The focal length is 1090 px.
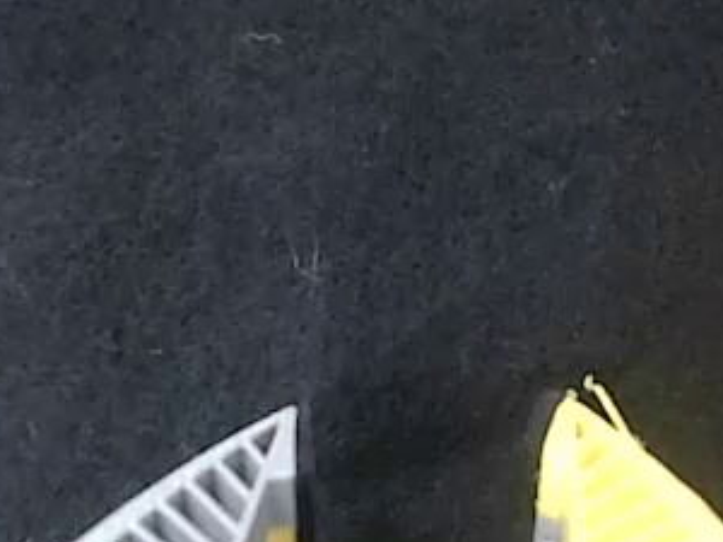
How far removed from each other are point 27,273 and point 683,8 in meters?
0.090

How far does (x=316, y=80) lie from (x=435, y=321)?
0.034 metres

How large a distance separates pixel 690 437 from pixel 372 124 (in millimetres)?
56

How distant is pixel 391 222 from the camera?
13.8 cm

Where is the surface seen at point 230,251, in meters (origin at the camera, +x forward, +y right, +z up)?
(0.138, -0.017, 0.002)

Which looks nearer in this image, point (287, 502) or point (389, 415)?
point (287, 502)

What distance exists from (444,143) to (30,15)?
0.056m

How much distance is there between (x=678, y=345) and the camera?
0.449 feet

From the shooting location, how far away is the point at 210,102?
14.0cm

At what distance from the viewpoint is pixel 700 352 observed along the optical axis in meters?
0.137

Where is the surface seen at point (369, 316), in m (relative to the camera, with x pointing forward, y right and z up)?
(0.137, 0.001, -0.006)

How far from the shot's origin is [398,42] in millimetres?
141

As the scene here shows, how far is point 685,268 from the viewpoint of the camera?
0.138 meters

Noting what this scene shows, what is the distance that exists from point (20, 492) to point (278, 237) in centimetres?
4.5

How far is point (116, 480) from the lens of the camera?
0.135 meters

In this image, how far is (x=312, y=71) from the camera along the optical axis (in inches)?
5.53

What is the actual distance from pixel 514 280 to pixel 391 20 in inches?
1.46

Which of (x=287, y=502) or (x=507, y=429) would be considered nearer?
(x=287, y=502)

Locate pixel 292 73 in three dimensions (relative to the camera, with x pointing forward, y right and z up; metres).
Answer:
(0.140, -0.009, 0.025)

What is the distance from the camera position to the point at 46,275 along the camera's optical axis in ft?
0.452
